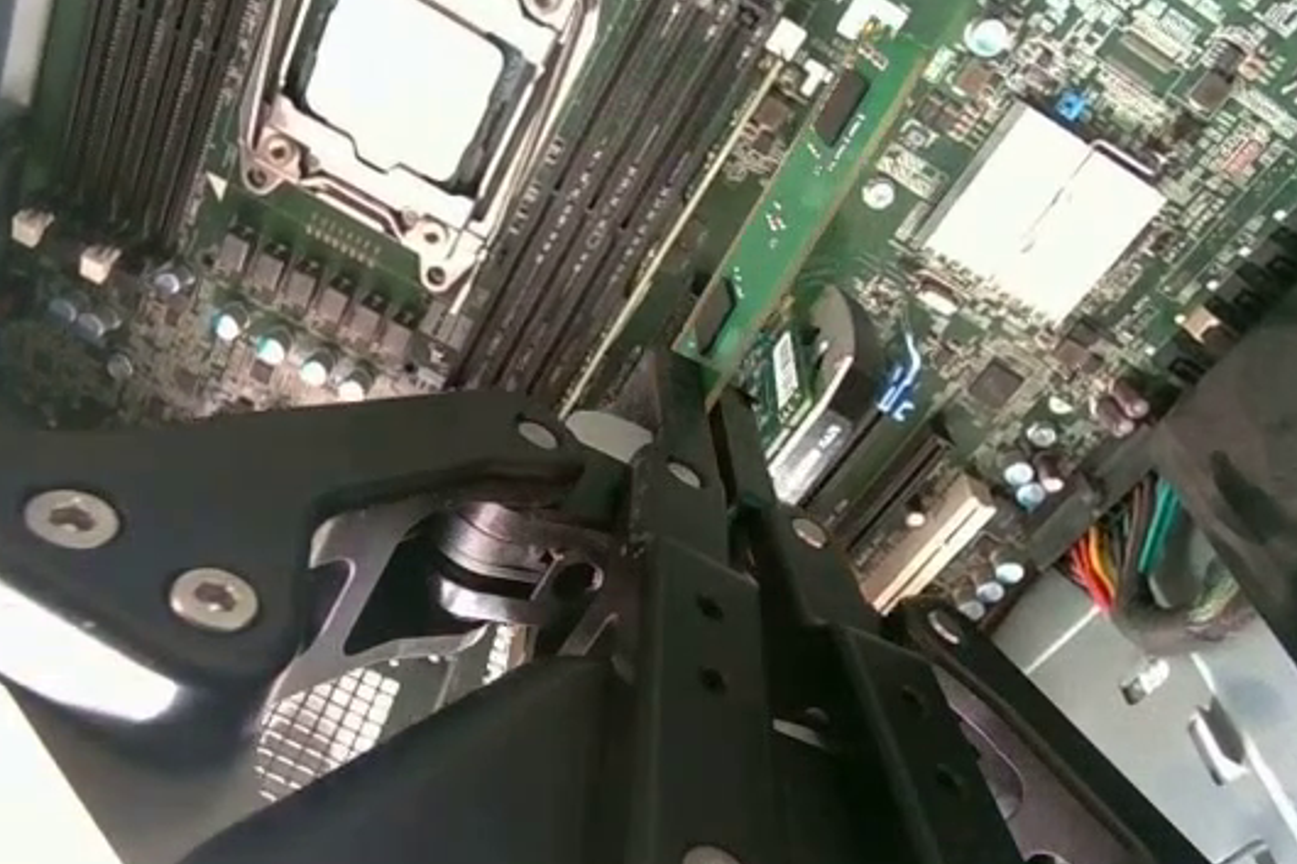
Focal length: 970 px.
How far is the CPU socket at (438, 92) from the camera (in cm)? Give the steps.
Physical span ≈ 7.7 cm
Endpoints: (262, 41), (554, 126)
Span in pixels = sqrt((554 - 262)^2 + (126 - 41)^2) = 304 px
Depth = focal length * physical span / span in pixels = 970 * 7.7 / 304 = 24.6 cm
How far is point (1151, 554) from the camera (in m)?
0.254
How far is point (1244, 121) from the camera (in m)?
0.235
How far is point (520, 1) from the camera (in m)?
0.234
